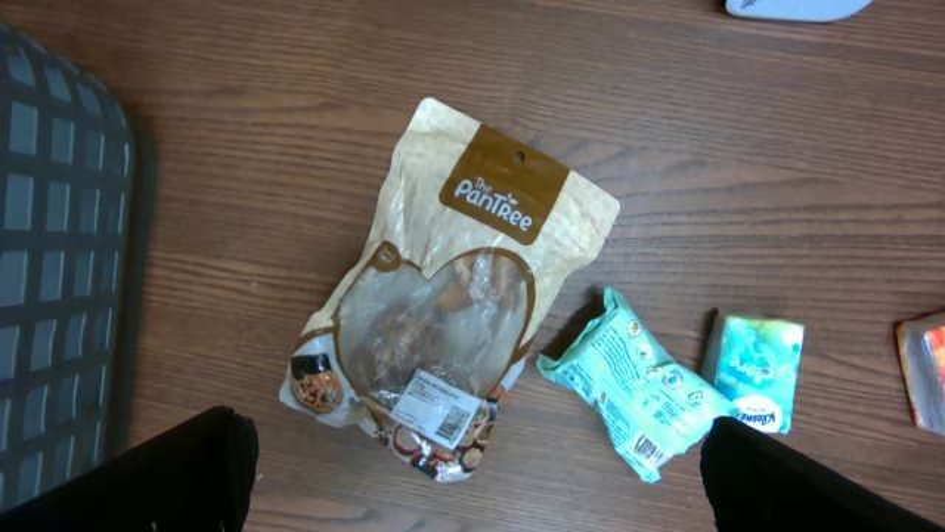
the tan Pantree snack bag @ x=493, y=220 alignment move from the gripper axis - Right 0.5 inches / down 1.4 inches
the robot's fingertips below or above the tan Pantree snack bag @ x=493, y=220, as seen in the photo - Below
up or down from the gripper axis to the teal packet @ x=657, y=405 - Down
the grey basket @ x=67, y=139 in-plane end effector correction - Left 8.4 inches / up 0.9 inches
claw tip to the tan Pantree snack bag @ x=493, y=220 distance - 8.7 inches
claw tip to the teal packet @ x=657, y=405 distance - 10.0 inches
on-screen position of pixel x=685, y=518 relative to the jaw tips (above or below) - Below
